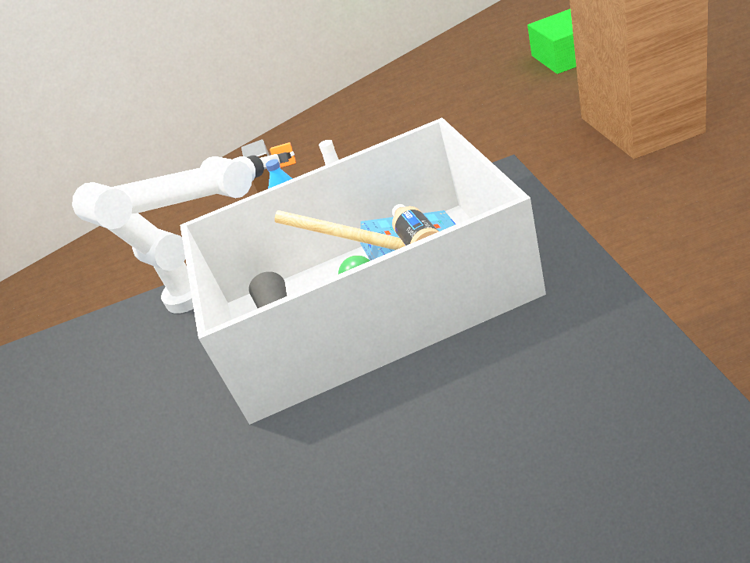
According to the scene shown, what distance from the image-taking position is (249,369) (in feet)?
3.934

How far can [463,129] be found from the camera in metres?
3.906

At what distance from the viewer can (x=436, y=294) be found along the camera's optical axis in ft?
4.053

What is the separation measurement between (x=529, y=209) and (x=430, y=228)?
0.576 feet

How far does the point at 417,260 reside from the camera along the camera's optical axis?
1184mm

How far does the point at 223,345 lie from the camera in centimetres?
115.5

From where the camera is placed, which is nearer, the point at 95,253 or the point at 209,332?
the point at 209,332

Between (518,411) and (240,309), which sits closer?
(518,411)

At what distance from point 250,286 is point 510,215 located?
1.935ft

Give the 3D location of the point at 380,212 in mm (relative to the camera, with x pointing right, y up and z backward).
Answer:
(13, 155, -1568)

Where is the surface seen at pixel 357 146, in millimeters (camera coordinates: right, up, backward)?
(-103, 791, -4100)

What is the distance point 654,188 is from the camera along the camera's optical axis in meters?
3.020

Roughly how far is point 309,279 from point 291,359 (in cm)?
37.0

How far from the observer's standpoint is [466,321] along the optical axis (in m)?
1.292

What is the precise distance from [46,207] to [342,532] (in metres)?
3.581

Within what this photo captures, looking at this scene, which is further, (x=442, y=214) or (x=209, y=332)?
(x=442, y=214)

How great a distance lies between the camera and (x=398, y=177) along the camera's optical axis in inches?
60.39
